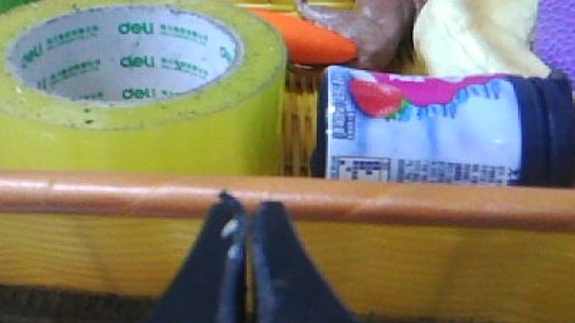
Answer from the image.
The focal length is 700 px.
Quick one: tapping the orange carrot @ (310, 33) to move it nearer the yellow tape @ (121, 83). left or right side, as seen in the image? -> right
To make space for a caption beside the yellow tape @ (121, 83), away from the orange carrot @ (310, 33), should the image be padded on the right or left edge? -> left
